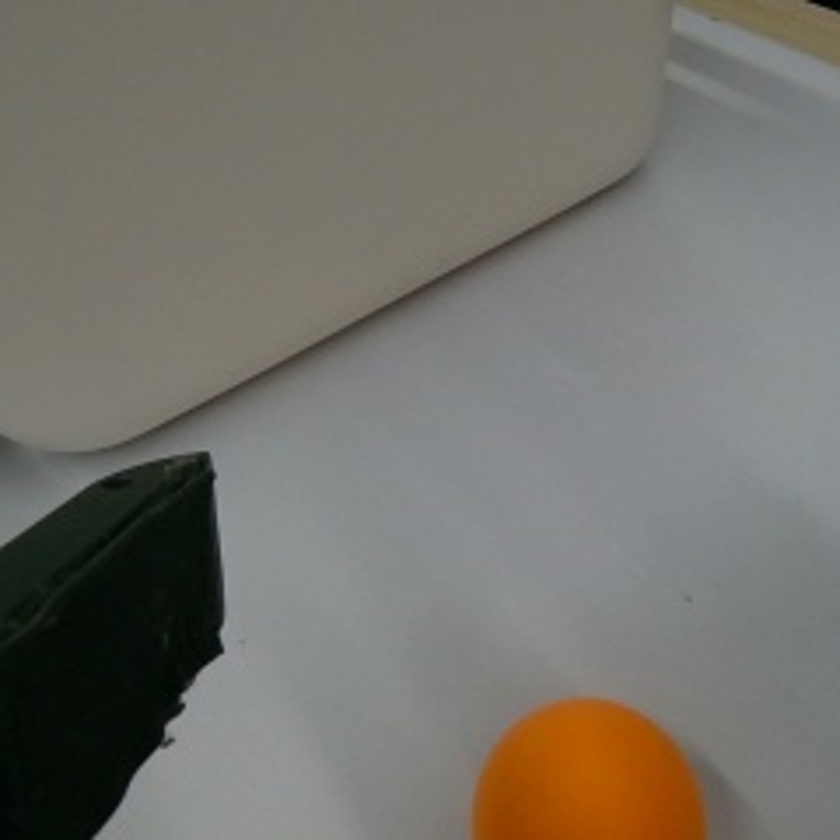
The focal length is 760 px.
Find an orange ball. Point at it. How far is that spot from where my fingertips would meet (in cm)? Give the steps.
Where the fingertips would meet: pixel (573, 464), depth ≈ 11.2 cm
Orange ball: pixel (589, 778), depth ≈ 12.1 cm
Ahead = object depth - fingertip depth = 12.1 - 11.2 = 0.9 cm
Right of the fingertips ≈ 0.3 cm
Down from the fingertips ≈ 5.1 cm
Total distance = √(ahead² + right² + down²) = √(0.9² + 0.3² + 5.1²) = 5.2 cm
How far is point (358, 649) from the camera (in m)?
0.177
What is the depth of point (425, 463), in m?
0.210
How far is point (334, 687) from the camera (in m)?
0.171
